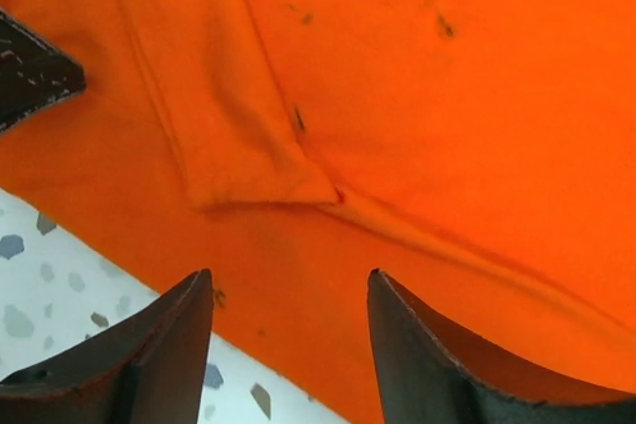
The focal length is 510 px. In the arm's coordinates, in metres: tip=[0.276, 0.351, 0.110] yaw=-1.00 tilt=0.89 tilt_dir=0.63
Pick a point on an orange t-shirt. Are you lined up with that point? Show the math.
Orange t-shirt: at (438, 97)
Going straight down, the gripper lands at: (306, 264)
Error right in the image ≈ 0.061 m
Error up in the image ≈ 0.077 m
Image right, in the arm's axes = (cos(yaw), sin(yaw)) = (cos(-1.00), sin(-1.00)) = (0.540, -0.841)
Image up, in the arm's axes = (-sin(yaw), cos(yaw)) = (0.841, 0.540)
Move = error right × image right + error up × image up = 0.061 × (0.540, -0.841) + 0.077 × (0.841, 0.540) = (0.098, -0.010) m
New position = tip + move = (0.276, 0.351) + (0.098, -0.010) = (0.374, 0.341) m
Distance to move = √(0.098² + (-0.010)²) = 0.099 m
Lined up (within 0.02 m)? 0.099 ≥ 0.02, so no
